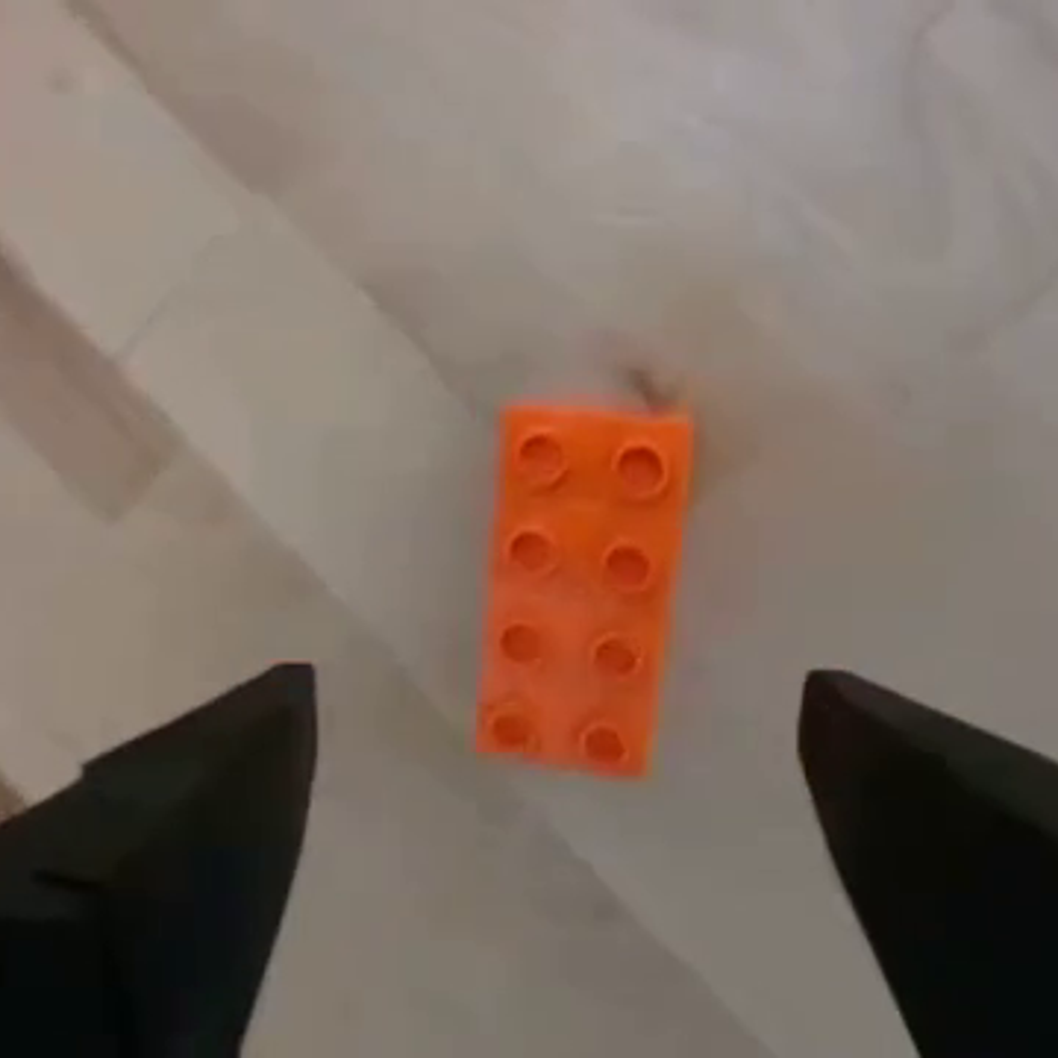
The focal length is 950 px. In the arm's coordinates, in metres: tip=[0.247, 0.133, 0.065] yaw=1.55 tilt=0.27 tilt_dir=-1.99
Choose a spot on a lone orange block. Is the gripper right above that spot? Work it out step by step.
Lone orange block: pixel (586, 589)
Spot straight below the gripper: (615, 579)
Gap right in the image ≈ -0.004 m
Gap up in the image ≈ -0.002 m
Image right, in the arm's axes = (cos(yaw), sin(yaw)) = (cos(1.55), sin(1.55)) = (0.021, 1.000)
Image up, in the arm's axes = (-sin(yaw), cos(yaw)) = (-1.000, 0.021)
Move = gap right × image right + gap up × image up = -0.004 × (0.021, 1.000) + (-0.002) × (-1.000, 0.021) = (0.002, -0.004) m
New position = tip + move = (0.247, 0.133) + (0.002, -0.004) = (0.249, 0.129) m
Length of the move = √(0.002² + (-0.004)²) = 0.004 m
Lined up (within 0.02 m)? 0.004 < 0.02, so yes
